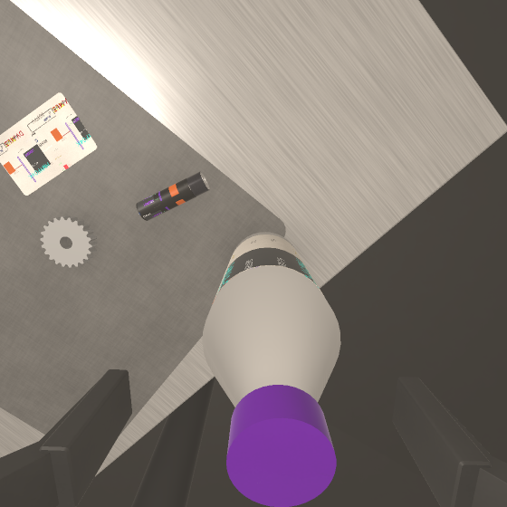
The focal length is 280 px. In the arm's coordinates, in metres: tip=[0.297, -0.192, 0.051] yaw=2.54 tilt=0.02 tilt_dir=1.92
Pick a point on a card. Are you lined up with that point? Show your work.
Card: at (44, 144)
Going straight down, the gripper lands at: (259, 317)
Gap right in the image ≈ -0.195 m
Gap up in the image ≈ 0.109 m
Image right, in the arm's axes = (cos(yaw), sin(yaw)) = (cos(2.54), sin(2.54)) = (-0.824, 0.566)
Image up, in the arm's axes = (-sin(yaw), cos(yaw)) = (-0.566, -0.824)
Move = gap right * image right + gap up * image up = -0.195 * (-0.824, 0.566) + 0.109 * (-0.566, -0.824) = (0.099, -0.200) m
Target = tip + move = (0.297, -0.192) + (0.099, -0.200) = (0.396, -0.392) m
Length of the move = sqrt(0.099^2 + (-0.200)^2) = 0.223 m
Lined up (within 0.02 m)? 0.223 >= 0.02, so no
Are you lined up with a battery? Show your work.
Battery: at (173, 196)
Going straight down, the gripper lands at: (259, 317)
Gap right in the image ≈ -0.075 m
Gap up in the image ≈ 0.064 m
Image right, in the arm's axes = (cos(yaw), sin(yaw)) = (cos(2.54), sin(2.54)) = (-0.824, 0.566)
Image up, in the arm's axes = (-sin(yaw), cos(yaw)) = (-0.566, -0.824)
Move = gap right * image right + gap up * image up = -0.075 * (-0.824, 0.566) + 0.064 * (-0.566, -0.824) = (0.026, -0.095) m
Target = tip + move = (0.297, -0.192) + (0.026, -0.095) = (0.323, -0.287) m
Length of the move = sqrt(0.026^2 + (-0.095)^2) = 0.098 m
Lined up (within 0.02 m)? 0.098 >= 0.02, so no
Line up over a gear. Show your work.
Gear: at (61, 245)
Going straight down, the gripper lands at: (259, 317)
Gap right in the image ≈ -0.187 m
Gap up in the image ≈ 0.017 m
Image right, in the arm's axes = (cos(yaw), sin(yaw)) = (cos(2.54), sin(2.54)) = (-0.824, 0.566)
Image up, in the arm's axes = (-sin(yaw), cos(yaw)) = (-0.566, -0.824)
Move = gap right * image right + gap up * image up = -0.187 * (-0.824, 0.566) + 0.017 * (-0.566, -0.824) = (0.144, -0.120) m
Target = tip + move = (0.297, -0.192) + (0.144, -0.120) = (0.441, -0.312) m
Length of the move = sqrt(0.144^2 + (-0.120)^2) = 0.187 m
Lined up already (within 0.02 m)? 0.187 >= 0.02, so no
